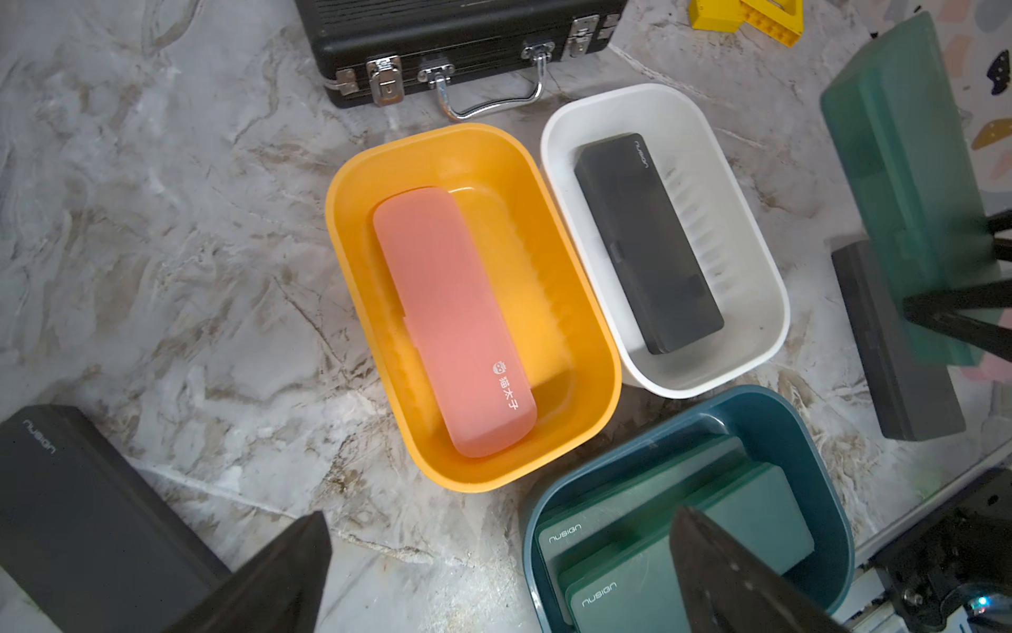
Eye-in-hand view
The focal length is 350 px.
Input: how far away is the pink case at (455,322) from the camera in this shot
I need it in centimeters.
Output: 29.0 cm.
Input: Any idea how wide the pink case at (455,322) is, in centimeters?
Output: 7.5 cm.
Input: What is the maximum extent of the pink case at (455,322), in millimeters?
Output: 215 mm.
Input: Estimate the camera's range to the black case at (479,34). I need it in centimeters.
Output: 30.7 cm.
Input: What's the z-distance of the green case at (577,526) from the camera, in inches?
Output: 10.7 in.
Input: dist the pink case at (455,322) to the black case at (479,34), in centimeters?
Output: 23.6 cm.
